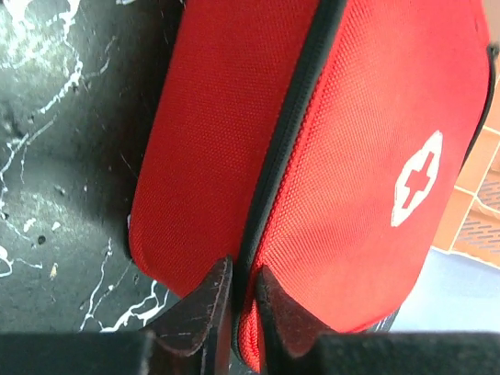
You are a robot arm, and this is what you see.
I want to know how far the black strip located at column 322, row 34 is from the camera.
4.9 inches.
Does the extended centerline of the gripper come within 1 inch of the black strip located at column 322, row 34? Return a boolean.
False
